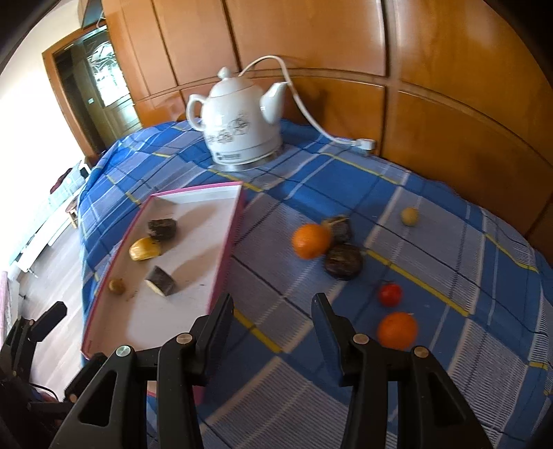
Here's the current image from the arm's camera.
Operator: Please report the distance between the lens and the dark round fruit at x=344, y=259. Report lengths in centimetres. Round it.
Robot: 22
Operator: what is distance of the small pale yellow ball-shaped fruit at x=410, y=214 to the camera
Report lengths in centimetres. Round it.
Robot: 25
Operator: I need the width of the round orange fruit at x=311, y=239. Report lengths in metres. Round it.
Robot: 0.04
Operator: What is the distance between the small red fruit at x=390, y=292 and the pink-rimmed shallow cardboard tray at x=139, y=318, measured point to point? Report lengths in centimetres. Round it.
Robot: 30
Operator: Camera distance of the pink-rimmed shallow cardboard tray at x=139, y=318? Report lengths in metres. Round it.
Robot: 0.22
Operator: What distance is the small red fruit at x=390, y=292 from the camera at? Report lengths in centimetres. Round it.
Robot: 19
